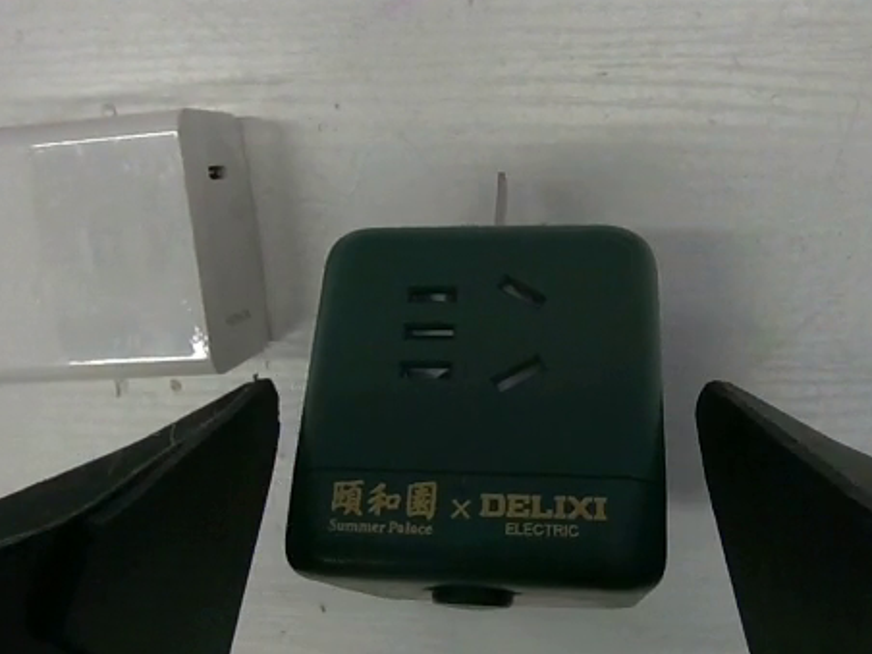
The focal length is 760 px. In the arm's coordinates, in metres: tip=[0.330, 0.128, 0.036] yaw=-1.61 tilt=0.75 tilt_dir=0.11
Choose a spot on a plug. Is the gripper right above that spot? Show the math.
Plug: pixel (481, 463)
Spot straight below the gripper: (486, 402)
Gap right in the image ≈ 0.005 m
Gap up in the image ≈ 0.002 m
Image right, in the arm's axes = (cos(yaw), sin(yaw)) = (cos(-1.61), sin(-1.61)) = (-0.039, -0.999)
Image up, in the arm's axes = (-sin(yaw), cos(yaw)) = (0.999, -0.039)
Move = gap right × image right + gap up × image up = 0.005 × (-0.039, -0.999) + 0.002 × (0.999, -0.039) = (0.002, -0.005) m
Target = tip + move = (0.330, 0.128) + (0.002, -0.005) = (0.332, 0.123) m
Distance to move = √(0.002² + (-0.005)²) = 0.005 m
Lined up (within 0.02 m)? 0.005 < 0.02, so yes
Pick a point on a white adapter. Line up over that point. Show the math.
White adapter: pixel (107, 232)
Spot straight below the gripper: (486, 402)
Gap right in the image ≈ -0.076 m
Gap up in the image ≈ 0.033 m
Image right, in the arm's axes = (cos(yaw), sin(yaw)) = (cos(-1.61), sin(-1.61)) = (-0.039, -0.999)
Image up, in the arm's axes = (-sin(yaw), cos(yaw)) = (0.999, -0.039)
Move = gap right × image right + gap up × image up = -0.076 × (-0.039, -0.999) + 0.033 × (0.999, -0.039) = (0.036, 0.075) m
Target = tip + move = (0.330, 0.128) + (0.036, 0.075) = (0.366, 0.203) m
Distance to move = √(0.036² + 0.075²) = 0.083 m
Lined up before moving (within 0.02 m)? 0.083 ≥ 0.02, so no
